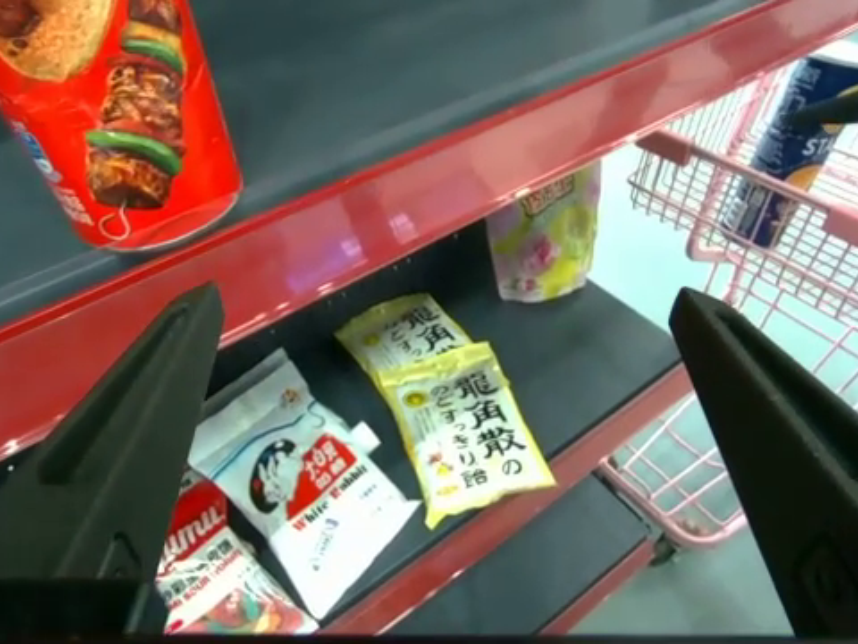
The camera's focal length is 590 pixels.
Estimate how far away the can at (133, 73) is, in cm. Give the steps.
Actual size ≈ 6.5 cm
Edges: (24, 143), (198, 33)
Apparent size = √((198 - 24)² + (143 - 33)²) = 206 px
Distance = focal length × actual size / apparent size = 590 × 6.5 / 206 = 18.6 cm
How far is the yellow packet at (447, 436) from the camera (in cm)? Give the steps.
Actual size ≈ 12.5 cm
Edges: (407, 450), (519, 412)
Apparent size = √((519 - 407)² + (450 - 412)²) = 118 px
Distance = focal length × actual size / apparent size = 590 × 12.5 / 118 = 62.5 cm
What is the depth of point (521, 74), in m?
0.282
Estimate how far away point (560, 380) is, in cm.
68.3
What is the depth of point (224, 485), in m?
0.566
